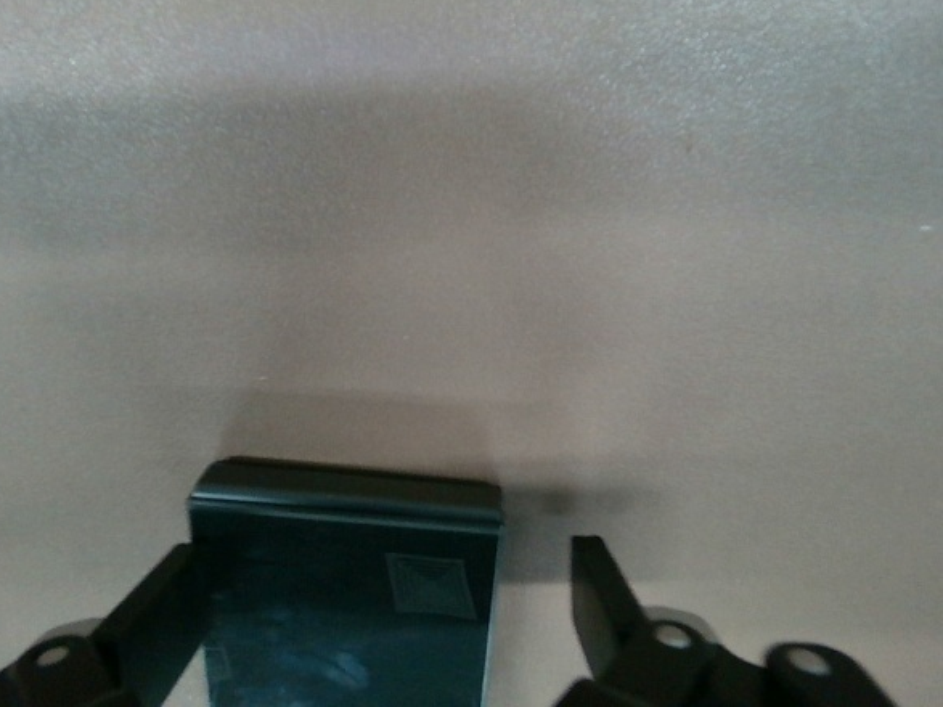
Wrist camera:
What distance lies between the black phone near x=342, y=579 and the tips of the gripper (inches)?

Around 1.1 inches to the black phone near x=342, y=579.

